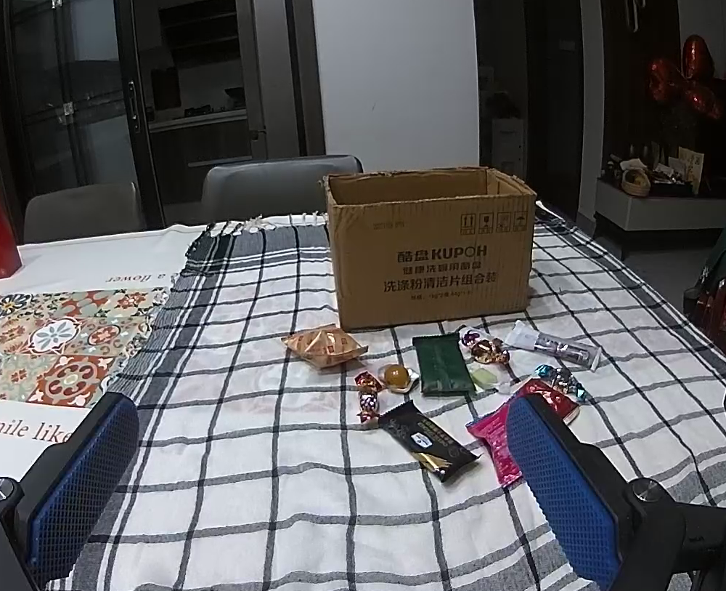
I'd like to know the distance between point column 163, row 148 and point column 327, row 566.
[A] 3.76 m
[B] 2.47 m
A
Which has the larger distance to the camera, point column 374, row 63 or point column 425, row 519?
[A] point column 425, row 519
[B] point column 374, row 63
B
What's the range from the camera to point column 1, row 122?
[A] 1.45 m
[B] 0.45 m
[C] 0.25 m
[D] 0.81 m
A
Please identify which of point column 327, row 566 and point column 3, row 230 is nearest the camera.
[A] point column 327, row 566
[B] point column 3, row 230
A
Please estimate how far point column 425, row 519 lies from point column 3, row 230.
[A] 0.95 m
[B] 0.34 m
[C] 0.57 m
A
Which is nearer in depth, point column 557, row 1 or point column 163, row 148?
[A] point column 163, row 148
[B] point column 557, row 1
B
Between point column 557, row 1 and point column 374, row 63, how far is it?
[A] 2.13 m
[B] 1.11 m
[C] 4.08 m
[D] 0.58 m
A
